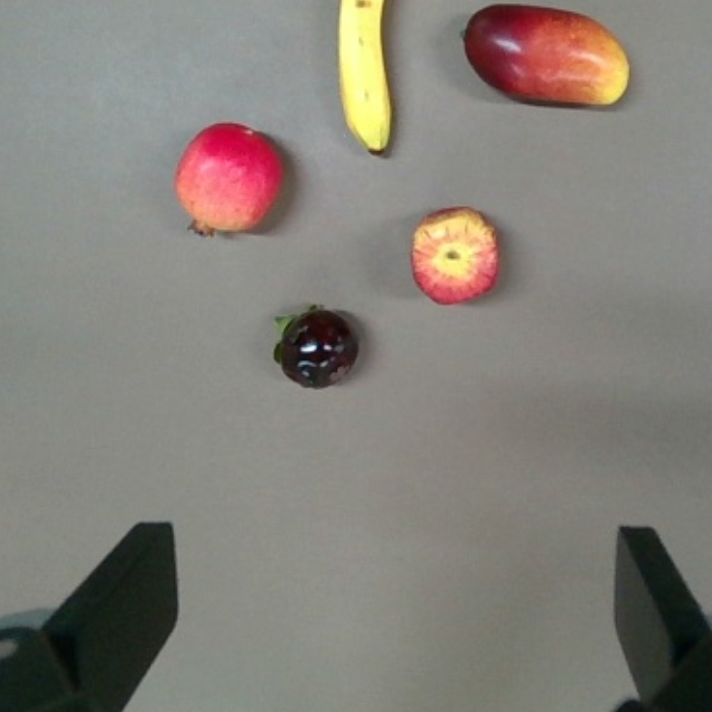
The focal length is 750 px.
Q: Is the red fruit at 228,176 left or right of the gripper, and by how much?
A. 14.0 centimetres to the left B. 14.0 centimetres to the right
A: A
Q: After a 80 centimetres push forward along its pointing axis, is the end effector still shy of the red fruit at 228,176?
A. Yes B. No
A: B
